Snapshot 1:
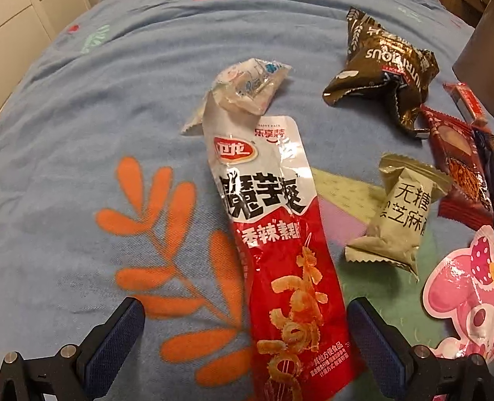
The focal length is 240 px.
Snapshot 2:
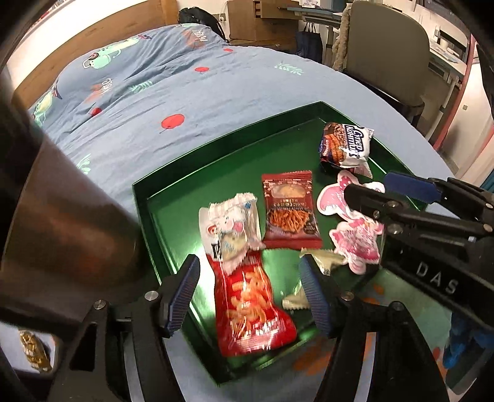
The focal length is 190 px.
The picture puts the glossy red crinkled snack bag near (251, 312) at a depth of 138 mm.
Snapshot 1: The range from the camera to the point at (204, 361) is 79 mm.
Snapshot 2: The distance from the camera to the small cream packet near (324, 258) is 138 mm.
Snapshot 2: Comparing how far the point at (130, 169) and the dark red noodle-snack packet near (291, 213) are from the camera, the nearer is the dark red noodle-snack packet near (291, 213).
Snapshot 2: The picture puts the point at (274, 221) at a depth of 176 mm.
